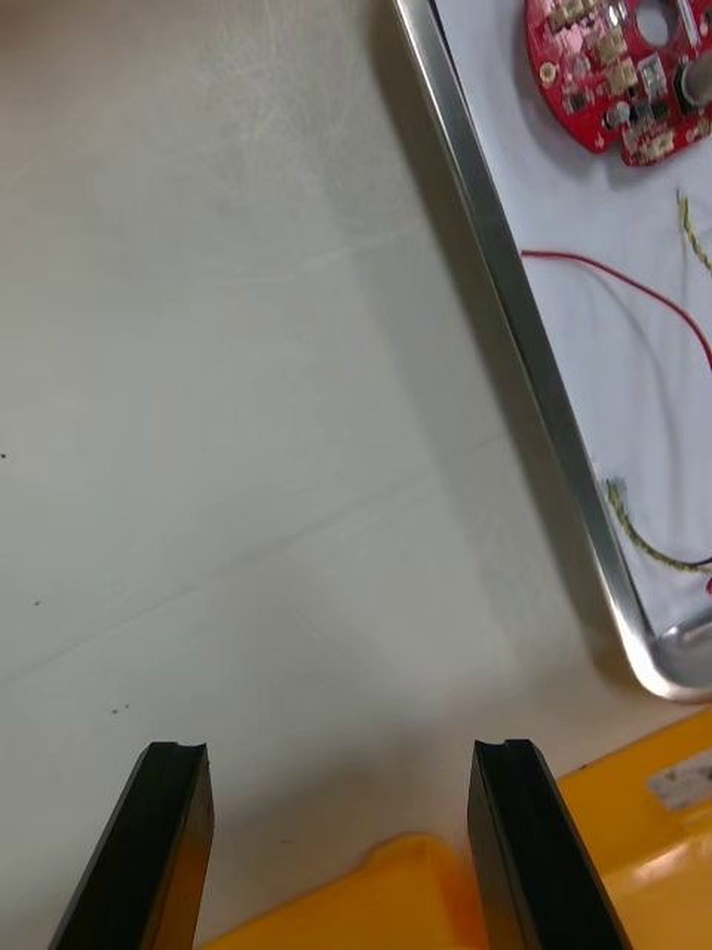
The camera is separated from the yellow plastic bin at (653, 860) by 9.2 inches.
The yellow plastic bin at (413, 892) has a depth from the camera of 10.8 inches.
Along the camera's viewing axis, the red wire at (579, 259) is 9.4 inches out.
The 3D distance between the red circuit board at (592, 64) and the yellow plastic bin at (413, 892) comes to 14.3 inches.
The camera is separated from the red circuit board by 8.6 inches.
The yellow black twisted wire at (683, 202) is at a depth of 9.3 inches.
